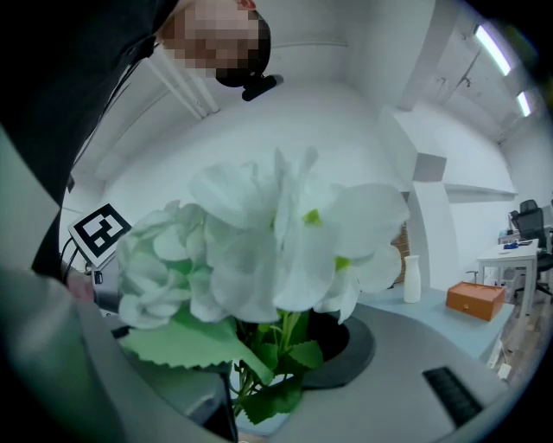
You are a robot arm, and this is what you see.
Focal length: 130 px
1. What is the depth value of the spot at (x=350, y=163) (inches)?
around 32.6 inches
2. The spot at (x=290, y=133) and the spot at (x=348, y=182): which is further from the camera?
the spot at (x=290, y=133)
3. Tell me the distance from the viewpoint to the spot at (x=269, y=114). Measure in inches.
around 41.3 inches
